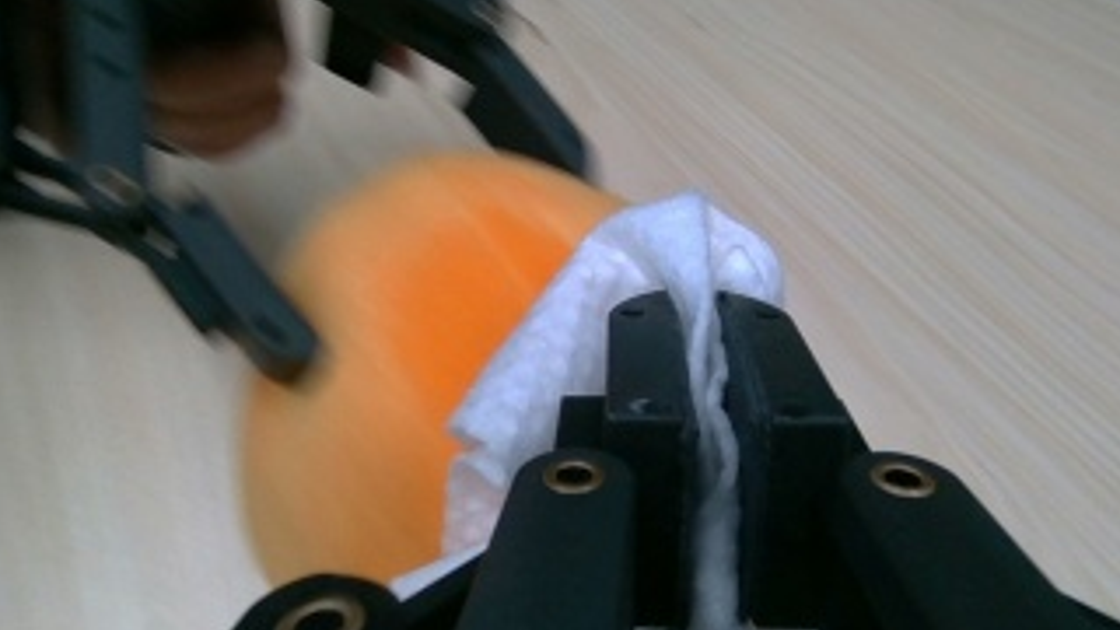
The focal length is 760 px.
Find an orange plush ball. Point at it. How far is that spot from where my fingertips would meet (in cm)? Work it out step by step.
Where the fingertips would meet: pixel (675, 341), depth ~ 11.2 cm
Orange plush ball: pixel (421, 267), depth ~ 12.1 cm
Forward = object depth - fingertip depth = 12.1 - 11.2 = 0.9 cm
Right of the fingertips ~ -3.9 cm
Down from the fingertips ~ -1.1 cm
Total distance = sqrt(forward**2 + right**2 + down**2) = sqrt(0.9**2 + (-3.9)**2 + (-1.1)**2) = 4.2 cm
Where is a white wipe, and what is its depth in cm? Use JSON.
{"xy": [670, 246], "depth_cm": 11.5}
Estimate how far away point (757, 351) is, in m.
0.09
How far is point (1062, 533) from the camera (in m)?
0.22
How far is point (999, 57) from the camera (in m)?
0.40
